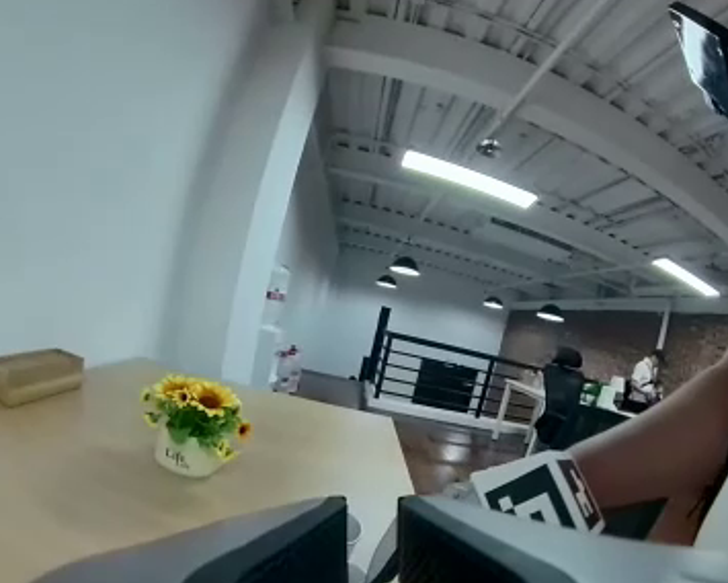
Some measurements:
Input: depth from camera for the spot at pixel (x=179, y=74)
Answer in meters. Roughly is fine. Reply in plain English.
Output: 0.8 m.
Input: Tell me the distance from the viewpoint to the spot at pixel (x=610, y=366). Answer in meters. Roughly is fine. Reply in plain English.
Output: Roughly 3.4 m from the viewpoint.
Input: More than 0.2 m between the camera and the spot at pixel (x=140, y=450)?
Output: yes
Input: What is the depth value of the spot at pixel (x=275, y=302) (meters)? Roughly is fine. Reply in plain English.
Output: Estimated at 1.9 m.
